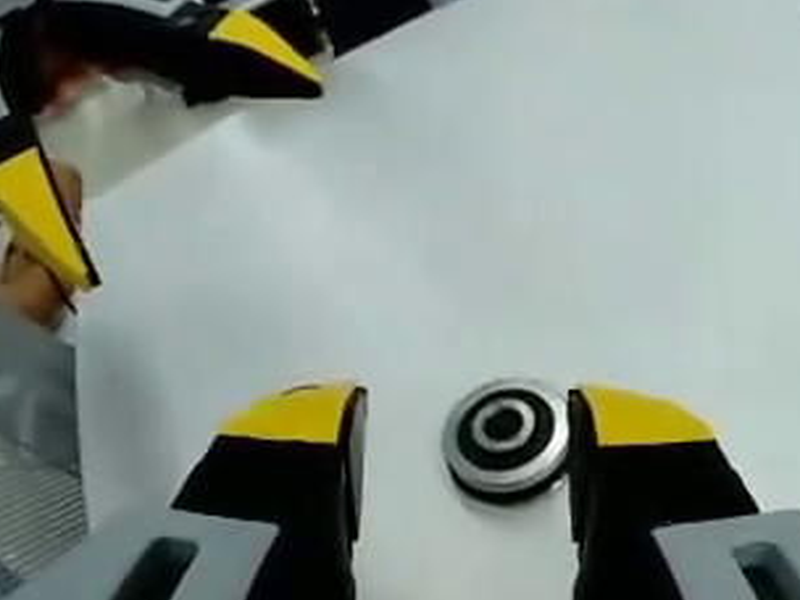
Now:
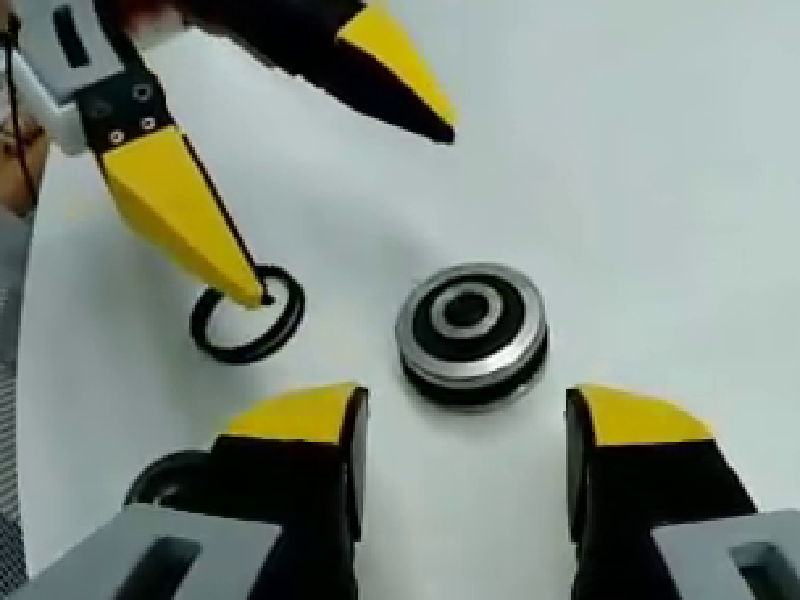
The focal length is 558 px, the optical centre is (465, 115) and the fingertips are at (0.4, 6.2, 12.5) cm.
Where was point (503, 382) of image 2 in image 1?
[538, 484]
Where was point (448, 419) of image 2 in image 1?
[491, 516]
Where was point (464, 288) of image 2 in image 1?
[501, 404]
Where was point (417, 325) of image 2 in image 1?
[460, 437]
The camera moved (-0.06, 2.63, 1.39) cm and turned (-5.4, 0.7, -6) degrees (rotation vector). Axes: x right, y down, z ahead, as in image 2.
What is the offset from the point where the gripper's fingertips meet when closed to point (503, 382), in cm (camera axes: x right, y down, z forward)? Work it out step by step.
In image 1: (538, 484)
Lens distortion: too large to triangulate
Depth: about 13.3 cm
Right of the camera: about 1.0 cm
Down from the camera: about 7.0 cm
From the fingertips = (right, down, depth) - fingertips = (1.0, 7.0, 13.3) - (0.4, 6.2, 12.5) = (0.6, 0.8, 0.8) cm
Between the fingers? maybe
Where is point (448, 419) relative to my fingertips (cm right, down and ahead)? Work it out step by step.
In image 1: (491, 516)
Lens distortion: too large to triangulate
Depth: about 13.8 cm
Right of the camera: about -0.5 cm
Down from the camera: about 8.4 cm
From the fingertips = (right, down, depth) - fingertips = (-0.5, 8.4, 13.8) - (0.4, 6.2, 12.5) = (-0.9, 2.2, 1.3) cm
Between the fingers? no
